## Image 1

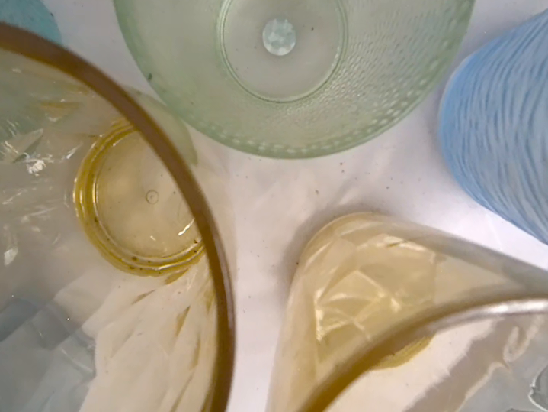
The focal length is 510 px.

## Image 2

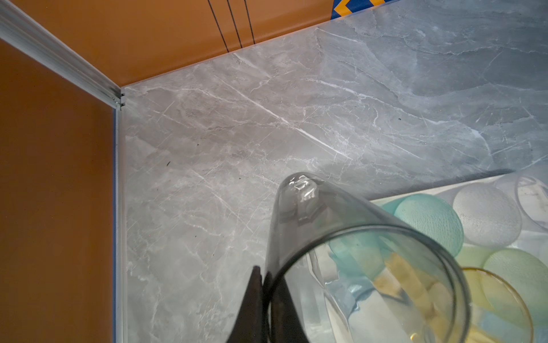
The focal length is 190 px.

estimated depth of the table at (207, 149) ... 43 cm.
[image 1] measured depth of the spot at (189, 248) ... 21 cm.
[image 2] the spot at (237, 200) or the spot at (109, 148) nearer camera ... The spot at (237, 200).
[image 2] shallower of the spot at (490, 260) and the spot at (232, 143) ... The spot at (490, 260).
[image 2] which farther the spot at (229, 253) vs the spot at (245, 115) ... The spot at (245, 115).
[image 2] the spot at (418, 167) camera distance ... 36 cm.
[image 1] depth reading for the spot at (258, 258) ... 21 cm.
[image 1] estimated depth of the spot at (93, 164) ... 20 cm.
